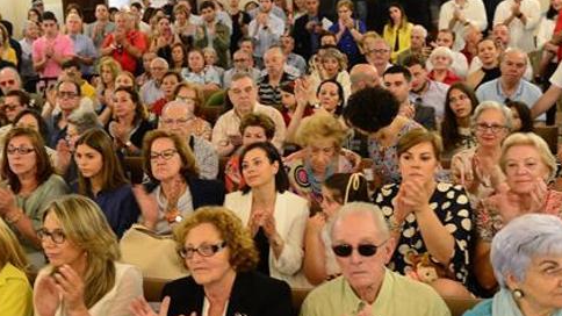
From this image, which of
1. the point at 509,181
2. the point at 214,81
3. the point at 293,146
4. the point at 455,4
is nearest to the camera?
the point at 509,181

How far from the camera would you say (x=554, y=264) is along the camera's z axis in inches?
89.0

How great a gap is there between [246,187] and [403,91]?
209cm

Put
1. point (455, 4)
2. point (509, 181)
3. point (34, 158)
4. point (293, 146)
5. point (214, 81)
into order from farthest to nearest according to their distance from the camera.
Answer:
1. point (455, 4)
2. point (214, 81)
3. point (293, 146)
4. point (34, 158)
5. point (509, 181)

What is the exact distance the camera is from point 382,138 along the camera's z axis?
4595mm

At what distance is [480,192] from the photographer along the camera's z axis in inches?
152

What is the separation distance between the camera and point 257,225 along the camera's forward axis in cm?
347

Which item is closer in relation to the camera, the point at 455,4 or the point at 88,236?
the point at 88,236

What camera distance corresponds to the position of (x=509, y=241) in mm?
2342

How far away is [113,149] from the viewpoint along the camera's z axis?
4.13 m

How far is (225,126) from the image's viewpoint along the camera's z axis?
5676 millimetres

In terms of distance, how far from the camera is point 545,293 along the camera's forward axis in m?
2.27

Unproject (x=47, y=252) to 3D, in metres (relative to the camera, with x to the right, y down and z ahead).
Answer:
(-0.90, 0.37, 2.85)

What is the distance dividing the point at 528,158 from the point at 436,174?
656 mm

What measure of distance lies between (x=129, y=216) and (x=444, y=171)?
1.74 meters

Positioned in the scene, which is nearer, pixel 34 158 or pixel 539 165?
pixel 539 165

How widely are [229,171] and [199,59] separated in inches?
137

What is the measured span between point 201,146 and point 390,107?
126 centimetres

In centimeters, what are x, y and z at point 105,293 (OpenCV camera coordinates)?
(-68, 52, 287)

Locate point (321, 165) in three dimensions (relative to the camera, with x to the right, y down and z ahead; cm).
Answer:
(22, 4, 424)

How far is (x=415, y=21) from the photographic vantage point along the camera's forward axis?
40.8 ft

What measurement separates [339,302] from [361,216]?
0.32m

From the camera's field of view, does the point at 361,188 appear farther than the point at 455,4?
No
